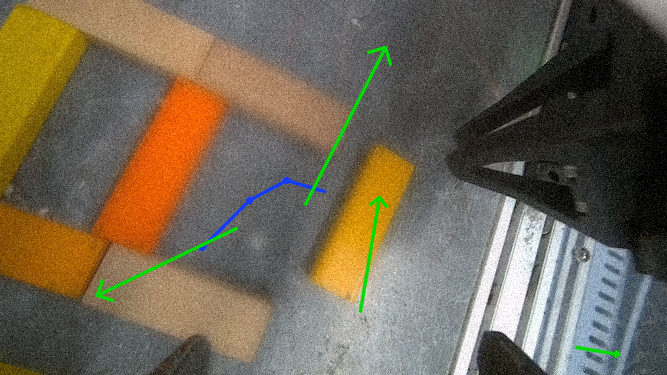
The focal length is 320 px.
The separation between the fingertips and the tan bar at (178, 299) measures eleven centimetres.
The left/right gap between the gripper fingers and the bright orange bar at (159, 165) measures ten centimetres to the left.
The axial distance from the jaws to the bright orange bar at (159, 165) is nine centimetres.
